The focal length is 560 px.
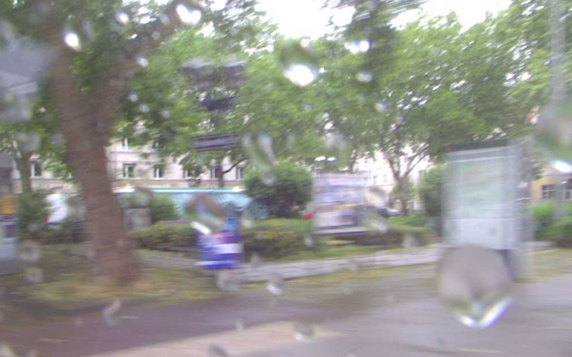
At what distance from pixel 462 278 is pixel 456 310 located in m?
3.00

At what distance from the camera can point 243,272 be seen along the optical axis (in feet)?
37.1

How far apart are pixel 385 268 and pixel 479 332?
600cm

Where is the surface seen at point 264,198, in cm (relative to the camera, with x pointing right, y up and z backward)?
(-119, -100, -2921)

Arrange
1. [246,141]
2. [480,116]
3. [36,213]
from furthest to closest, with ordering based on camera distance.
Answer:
[480,116]
[246,141]
[36,213]

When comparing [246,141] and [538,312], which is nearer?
[538,312]

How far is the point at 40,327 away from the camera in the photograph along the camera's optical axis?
690 centimetres

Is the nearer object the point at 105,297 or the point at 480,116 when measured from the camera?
the point at 105,297

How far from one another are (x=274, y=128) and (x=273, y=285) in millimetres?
28662

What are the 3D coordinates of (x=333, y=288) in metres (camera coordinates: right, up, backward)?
(0.80, -1.82, -9.66)

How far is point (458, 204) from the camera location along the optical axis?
35.2 feet

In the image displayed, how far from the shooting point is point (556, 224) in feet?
61.1

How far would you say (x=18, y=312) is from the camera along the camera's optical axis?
8.16m

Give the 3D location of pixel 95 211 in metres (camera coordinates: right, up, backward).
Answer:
(-3.50, -0.58, -9.97)

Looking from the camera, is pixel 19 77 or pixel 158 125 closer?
pixel 19 77

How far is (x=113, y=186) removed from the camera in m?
10.2

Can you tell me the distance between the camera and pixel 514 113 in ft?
182

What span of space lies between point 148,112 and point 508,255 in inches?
488

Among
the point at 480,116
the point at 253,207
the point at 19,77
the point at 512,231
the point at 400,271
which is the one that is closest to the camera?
the point at 19,77

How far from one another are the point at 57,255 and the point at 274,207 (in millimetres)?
14276

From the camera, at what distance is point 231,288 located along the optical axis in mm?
9500

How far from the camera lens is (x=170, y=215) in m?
26.8

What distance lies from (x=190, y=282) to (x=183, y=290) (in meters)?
0.69
